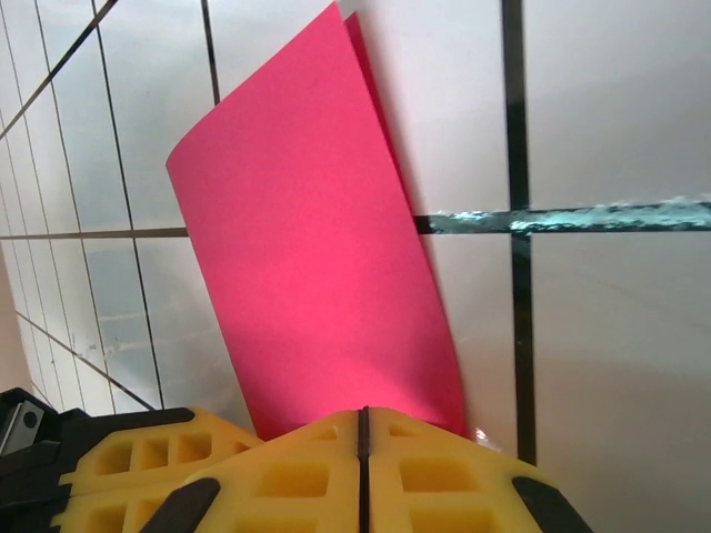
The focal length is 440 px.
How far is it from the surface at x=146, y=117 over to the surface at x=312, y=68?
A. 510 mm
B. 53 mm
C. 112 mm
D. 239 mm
C
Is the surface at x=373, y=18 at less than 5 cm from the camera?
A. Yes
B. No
B
